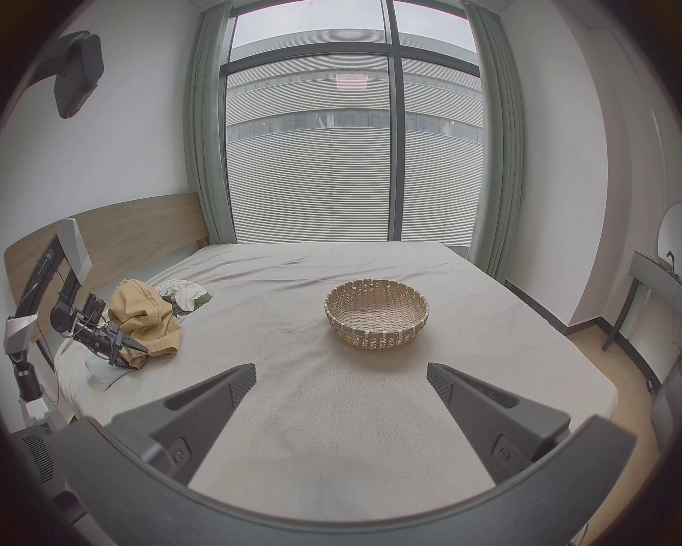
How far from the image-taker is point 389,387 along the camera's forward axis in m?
0.32

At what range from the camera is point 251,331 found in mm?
492

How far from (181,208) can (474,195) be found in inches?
90.17

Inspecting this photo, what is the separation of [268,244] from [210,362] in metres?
1.10

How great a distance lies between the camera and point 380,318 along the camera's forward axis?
535 millimetres

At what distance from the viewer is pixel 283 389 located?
330 mm

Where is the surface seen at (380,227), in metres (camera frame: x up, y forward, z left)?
(0.385, 1.492, -0.339)

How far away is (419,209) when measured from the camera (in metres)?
1.31

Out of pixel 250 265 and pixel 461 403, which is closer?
pixel 461 403

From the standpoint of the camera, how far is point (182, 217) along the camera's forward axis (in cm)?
110.1

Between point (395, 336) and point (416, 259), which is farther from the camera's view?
point (416, 259)

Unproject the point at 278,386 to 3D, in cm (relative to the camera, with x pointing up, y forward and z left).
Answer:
(-23.4, 33.4, 12.7)

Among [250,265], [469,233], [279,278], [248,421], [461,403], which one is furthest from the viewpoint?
[469,233]

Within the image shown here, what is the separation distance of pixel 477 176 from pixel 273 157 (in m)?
1.65

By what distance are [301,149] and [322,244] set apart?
30.91 inches

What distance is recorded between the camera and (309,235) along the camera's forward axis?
4.991 feet

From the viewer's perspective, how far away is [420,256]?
1.05 metres

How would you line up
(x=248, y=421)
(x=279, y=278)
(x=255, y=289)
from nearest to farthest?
(x=248, y=421) < (x=255, y=289) < (x=279, y=278)

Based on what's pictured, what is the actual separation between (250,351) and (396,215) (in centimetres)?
128.6

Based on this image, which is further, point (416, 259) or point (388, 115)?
point (388, 115)

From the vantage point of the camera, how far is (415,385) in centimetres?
31.9

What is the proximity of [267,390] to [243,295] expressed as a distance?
43.9 cm

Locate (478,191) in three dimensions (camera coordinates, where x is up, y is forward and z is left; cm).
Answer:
(66.2, 120.3, -112.4)
